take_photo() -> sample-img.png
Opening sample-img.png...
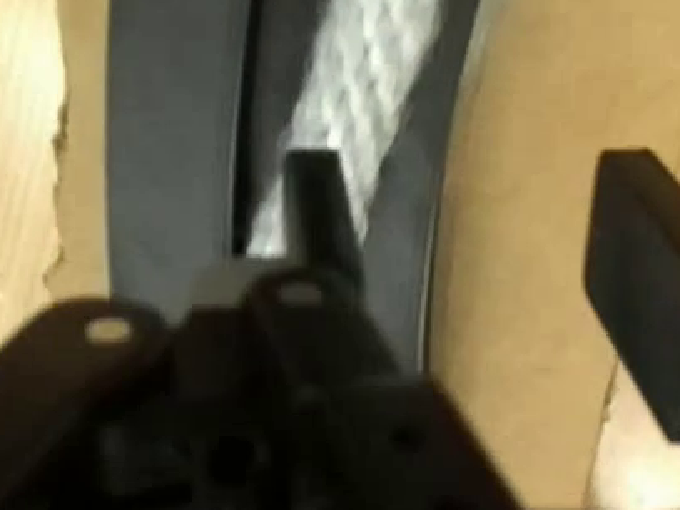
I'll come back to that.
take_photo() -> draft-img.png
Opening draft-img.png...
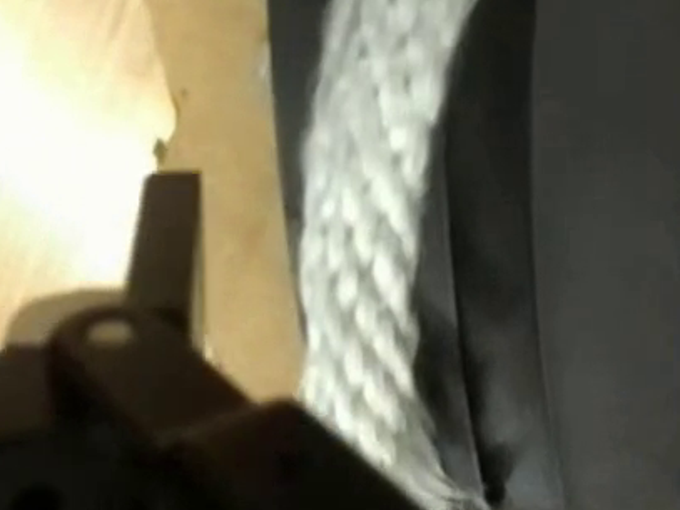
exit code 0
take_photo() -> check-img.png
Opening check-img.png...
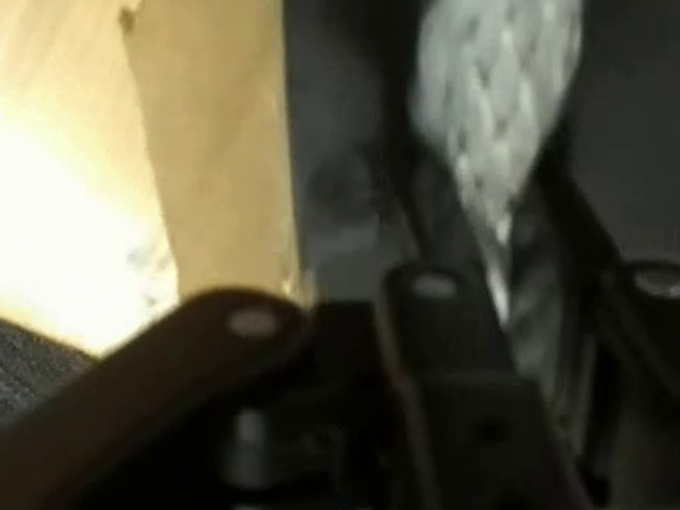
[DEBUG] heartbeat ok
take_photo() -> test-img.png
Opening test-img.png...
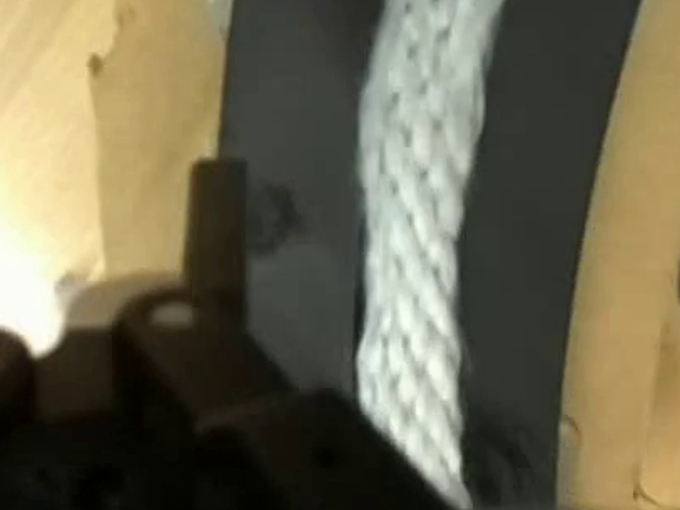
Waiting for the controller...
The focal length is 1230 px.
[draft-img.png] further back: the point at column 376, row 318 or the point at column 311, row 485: point at column 376, row 318
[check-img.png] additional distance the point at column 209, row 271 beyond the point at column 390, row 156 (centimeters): 3.4
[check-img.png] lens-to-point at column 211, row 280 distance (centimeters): 20.0
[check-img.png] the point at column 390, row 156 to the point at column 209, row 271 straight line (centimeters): 4.7
